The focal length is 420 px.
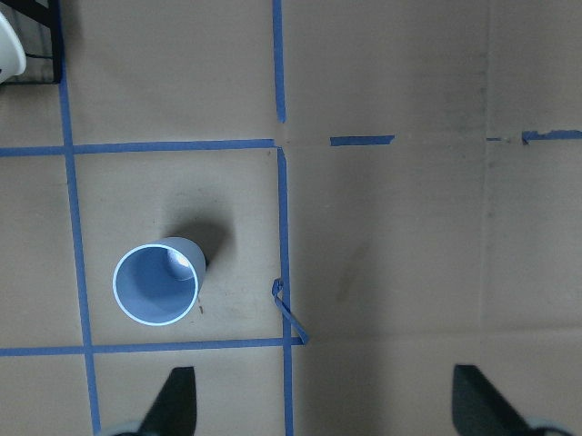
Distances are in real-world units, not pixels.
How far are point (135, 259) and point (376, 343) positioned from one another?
0.299m

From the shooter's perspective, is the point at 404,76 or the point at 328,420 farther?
the point at 328,420

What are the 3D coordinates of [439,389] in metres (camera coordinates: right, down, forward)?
(0.181, 0.216, 0.527)

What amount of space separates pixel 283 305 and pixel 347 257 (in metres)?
0.096

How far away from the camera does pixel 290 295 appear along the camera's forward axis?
0.505m

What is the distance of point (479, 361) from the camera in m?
0.523

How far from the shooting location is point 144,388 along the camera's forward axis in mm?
516

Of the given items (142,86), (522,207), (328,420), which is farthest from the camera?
(328,420)

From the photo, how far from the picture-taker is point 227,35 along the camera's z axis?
460 millimetres

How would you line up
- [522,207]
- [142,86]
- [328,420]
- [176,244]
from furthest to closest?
[328,420]
[522,207]
[142,86]
[176,244]

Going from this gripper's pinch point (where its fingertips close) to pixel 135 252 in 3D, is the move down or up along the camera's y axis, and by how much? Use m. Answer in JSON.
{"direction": "up", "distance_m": 0.024}

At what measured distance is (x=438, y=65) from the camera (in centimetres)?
47.1

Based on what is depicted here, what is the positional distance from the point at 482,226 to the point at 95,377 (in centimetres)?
50.2

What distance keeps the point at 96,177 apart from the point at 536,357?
574 mm

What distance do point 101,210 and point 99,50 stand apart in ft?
0.579

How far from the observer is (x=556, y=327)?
0.519 meters

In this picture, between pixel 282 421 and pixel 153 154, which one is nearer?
pixel 153 154

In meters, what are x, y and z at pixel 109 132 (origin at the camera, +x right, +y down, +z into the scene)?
(-0.208, -0.096, 0.471)

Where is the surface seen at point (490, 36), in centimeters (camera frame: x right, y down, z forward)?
(21.8, -20.2, 46.8)

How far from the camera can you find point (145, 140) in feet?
1.554

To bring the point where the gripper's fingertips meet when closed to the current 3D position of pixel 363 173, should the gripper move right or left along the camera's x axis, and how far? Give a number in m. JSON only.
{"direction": "right", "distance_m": 0.067}

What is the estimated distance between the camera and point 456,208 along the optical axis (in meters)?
0.494

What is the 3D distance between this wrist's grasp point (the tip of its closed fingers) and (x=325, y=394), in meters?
0.399

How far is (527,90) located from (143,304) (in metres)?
0.480

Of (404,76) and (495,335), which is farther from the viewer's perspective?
(495,335)

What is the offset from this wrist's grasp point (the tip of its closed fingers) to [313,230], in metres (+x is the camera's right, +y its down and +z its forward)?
(0.010, -0.043, 0.333)

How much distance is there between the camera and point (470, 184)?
1.610 ft
